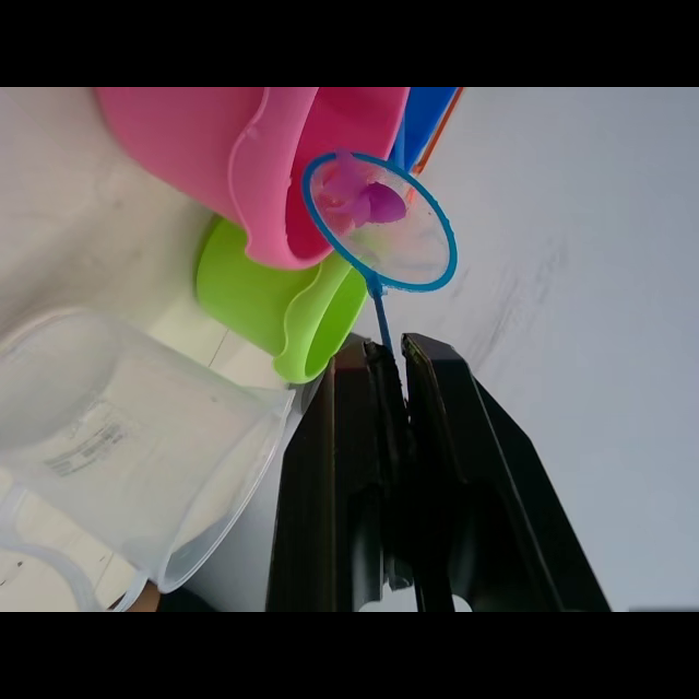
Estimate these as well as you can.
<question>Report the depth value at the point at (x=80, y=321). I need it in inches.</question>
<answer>Approximately 8.5 in.</answer>
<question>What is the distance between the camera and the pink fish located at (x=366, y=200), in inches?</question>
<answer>Looks like 7.1 in.</answer>
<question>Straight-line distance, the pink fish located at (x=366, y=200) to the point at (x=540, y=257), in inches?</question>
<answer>About 25.3 in.</answer>
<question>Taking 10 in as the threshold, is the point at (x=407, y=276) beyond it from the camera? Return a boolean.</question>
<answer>false</answer>
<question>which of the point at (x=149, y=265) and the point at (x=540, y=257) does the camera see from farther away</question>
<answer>the point at (x=540, y=257)</answer>
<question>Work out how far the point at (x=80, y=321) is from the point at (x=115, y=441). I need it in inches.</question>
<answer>About 2.7 in, straight-line.</answer>
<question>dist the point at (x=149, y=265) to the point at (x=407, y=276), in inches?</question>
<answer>Just about 6.5 in.</answer>
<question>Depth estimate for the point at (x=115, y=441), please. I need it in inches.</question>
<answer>The depth is 7.5 in.</answer>
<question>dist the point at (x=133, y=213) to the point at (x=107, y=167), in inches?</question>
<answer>About 1.3 in, straight-line.</answer>
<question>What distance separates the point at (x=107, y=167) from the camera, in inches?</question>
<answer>About 7.6 in.</answer>
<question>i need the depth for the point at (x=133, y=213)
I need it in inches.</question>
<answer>Looks like 8.8 in.</answer>
